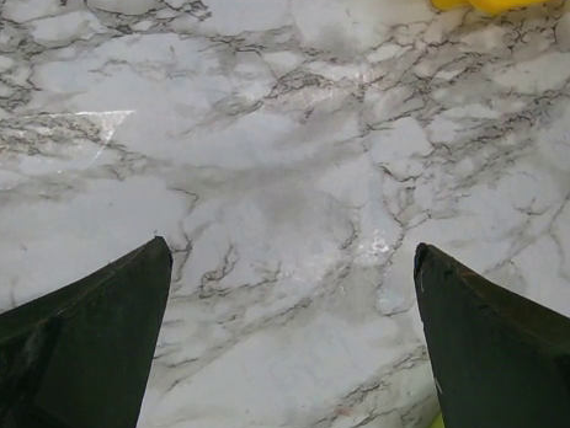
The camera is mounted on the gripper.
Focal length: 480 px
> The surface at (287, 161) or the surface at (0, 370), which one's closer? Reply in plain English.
The surface at (0, 370), by the look of it.
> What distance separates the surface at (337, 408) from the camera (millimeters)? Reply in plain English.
Somewhere near 320 millimetres.
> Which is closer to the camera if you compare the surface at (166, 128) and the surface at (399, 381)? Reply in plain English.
The surface at (166, 128) is closer to the camera.
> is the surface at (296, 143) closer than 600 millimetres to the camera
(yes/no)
yes
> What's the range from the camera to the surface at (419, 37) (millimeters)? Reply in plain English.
The surface at (419, 37) sits about 305 millimetres away.
